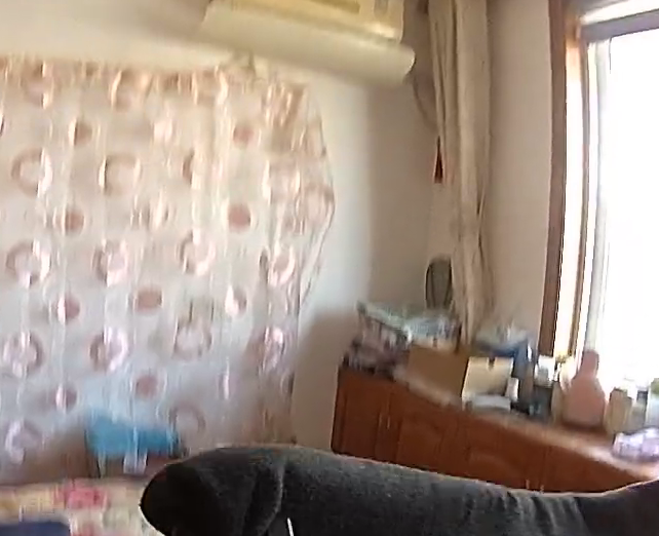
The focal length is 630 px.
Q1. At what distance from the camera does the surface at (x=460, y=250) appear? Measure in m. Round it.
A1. 2.5 m

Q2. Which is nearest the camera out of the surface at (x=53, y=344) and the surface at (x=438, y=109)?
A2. The surface at (x=53, y=344)

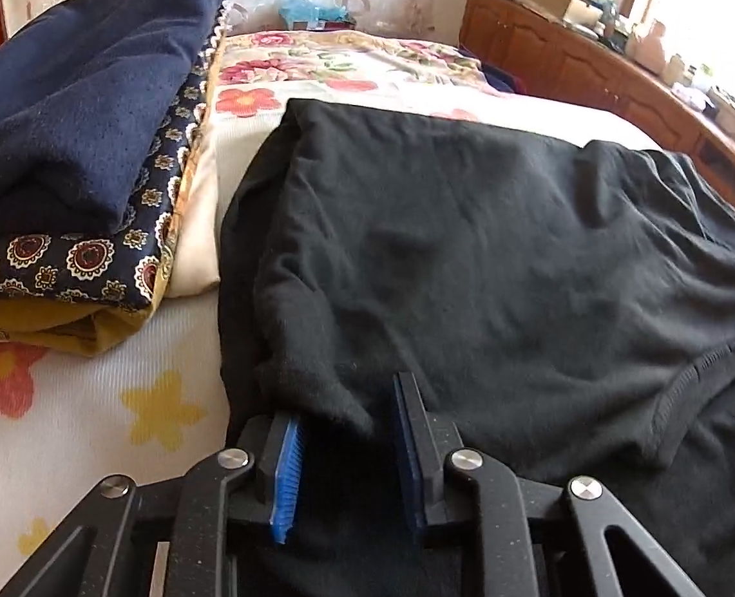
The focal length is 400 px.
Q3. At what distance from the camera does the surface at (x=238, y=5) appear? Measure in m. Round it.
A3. 1.4 m

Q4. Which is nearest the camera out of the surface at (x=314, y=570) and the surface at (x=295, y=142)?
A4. The surface at (x=314, y=570)

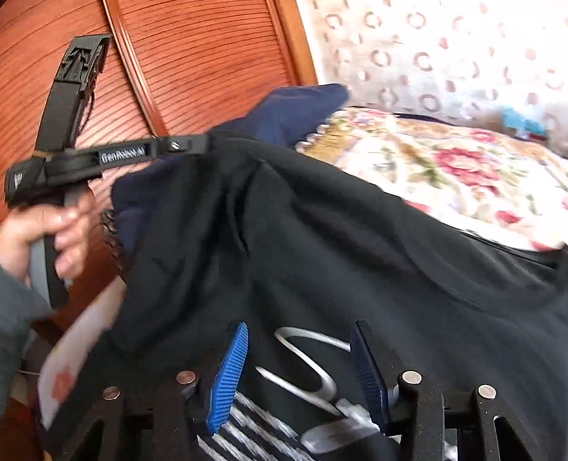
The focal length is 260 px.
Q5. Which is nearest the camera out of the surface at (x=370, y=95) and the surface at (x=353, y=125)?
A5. The surface at (x=353, y=125)

